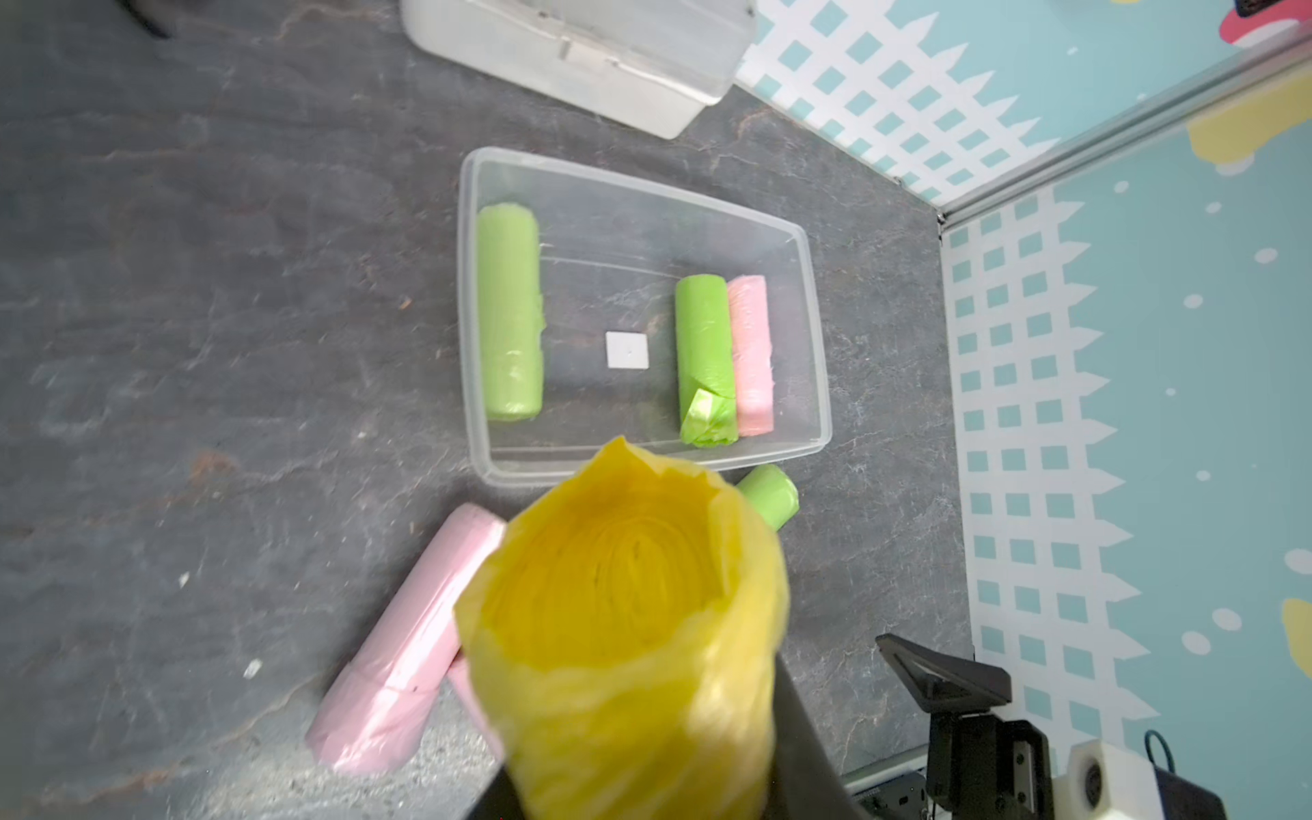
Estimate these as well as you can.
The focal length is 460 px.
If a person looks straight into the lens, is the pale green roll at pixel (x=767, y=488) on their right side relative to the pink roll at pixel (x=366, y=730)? no
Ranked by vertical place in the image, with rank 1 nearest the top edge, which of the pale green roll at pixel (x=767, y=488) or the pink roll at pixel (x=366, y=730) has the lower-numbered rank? the pale green roll
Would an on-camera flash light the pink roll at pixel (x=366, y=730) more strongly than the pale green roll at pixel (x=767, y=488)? yes
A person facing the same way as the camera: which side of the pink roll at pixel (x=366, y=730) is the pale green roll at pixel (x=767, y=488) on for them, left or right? right
